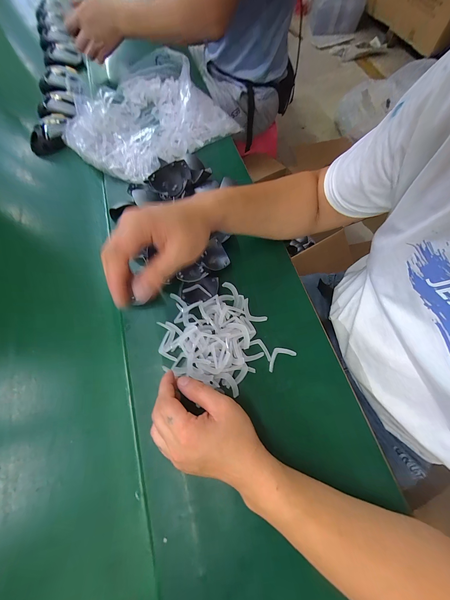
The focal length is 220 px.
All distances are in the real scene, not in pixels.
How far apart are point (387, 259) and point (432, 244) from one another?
5.8 cm

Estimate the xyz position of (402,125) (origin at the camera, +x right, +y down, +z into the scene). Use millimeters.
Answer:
(176, -174, 222)

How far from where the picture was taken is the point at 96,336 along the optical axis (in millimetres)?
784

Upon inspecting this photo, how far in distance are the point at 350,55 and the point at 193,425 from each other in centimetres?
247.1

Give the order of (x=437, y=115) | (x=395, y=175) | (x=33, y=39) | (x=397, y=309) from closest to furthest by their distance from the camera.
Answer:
1. (x=437, y=115)
2. (x=395, y=175)
3. (x=397, y=309)
4. (x=33, y=39)

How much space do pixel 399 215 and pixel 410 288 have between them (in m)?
0.087

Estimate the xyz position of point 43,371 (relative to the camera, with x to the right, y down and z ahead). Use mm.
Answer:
(-562, 221, 693)

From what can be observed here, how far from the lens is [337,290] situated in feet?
1.422

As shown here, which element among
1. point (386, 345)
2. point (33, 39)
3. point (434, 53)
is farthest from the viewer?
point (434, 53)

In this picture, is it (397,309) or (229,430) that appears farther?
(397,309)

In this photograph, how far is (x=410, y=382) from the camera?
0.296 metres

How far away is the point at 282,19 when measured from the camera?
59.0cm

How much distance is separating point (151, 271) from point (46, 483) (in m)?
0.741

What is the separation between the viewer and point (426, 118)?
0.196 meters

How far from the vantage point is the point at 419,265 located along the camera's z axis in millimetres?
249

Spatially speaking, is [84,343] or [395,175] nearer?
[395,175]

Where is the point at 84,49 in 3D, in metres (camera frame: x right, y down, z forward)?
(-0.333, -0.592, 0.528)

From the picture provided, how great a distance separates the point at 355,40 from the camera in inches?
62.00

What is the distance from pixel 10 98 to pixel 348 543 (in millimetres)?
1502

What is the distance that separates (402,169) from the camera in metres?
0.231

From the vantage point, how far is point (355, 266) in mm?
457

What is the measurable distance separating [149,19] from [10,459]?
1107 mm
